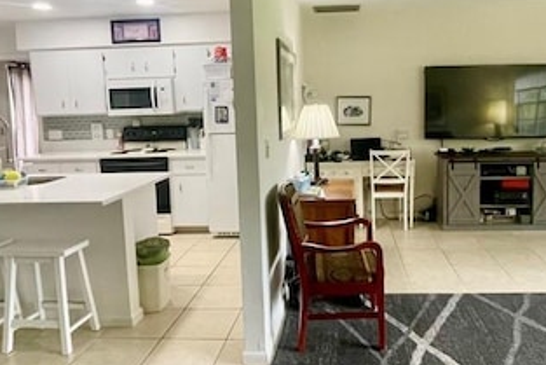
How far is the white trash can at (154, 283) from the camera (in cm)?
314.8
